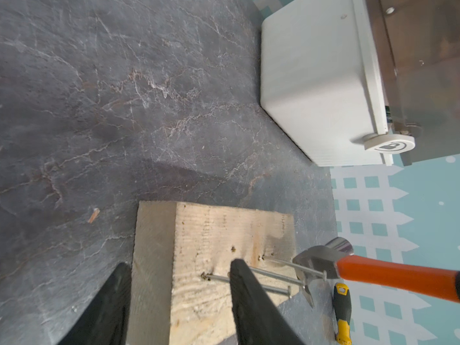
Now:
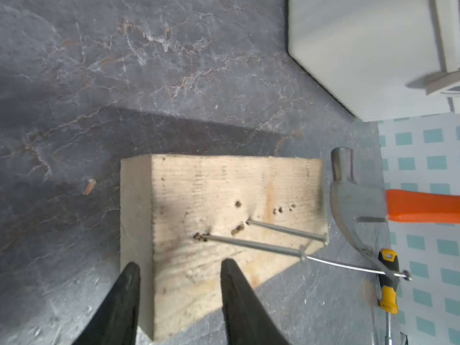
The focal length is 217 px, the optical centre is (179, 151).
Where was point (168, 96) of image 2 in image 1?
[165, 136]
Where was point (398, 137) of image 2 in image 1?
[345, 181]
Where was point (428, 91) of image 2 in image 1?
[365, 147]
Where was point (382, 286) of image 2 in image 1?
[338, 320]
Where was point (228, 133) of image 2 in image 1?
[212, 171]
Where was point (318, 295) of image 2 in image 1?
hidden
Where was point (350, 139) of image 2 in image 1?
[308, 180]
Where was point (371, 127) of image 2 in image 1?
[325, 171]
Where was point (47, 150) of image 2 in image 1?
[61, 179]
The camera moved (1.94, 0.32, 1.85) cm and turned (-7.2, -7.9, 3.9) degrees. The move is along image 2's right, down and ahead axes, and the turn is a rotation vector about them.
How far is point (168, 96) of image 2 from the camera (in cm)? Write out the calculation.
In image 1: (165, 136)
Lens distortion: small
Without the rotation = (165, 136) rotated by (7.2, 7.9, -3.9) degrees = (193, 108)
Disparity in x = 193 − 168 = 25 px
Pixels from centre = 193 − 179 = 14 px
Depth = (focal length × move right − pixels from centre × move ahead) ÷ disparity = (217 × 1.94 − 14 × 1.85) ÷ 25 = (420.98 − 25.9) ÷ 25 = 395.08 ÷ 25 = 15.8 cm
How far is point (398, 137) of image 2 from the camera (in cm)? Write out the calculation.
In image 1: (345, 181)
Lens distortion: small
Without the rotation = (345, 181) rotated by (7.2, 7.9, -3.9) degrees = (398, 142)
Disparity in y = 142 − 137 = 5 px, too small to triangulate
Depth ≈ 56.9 cm
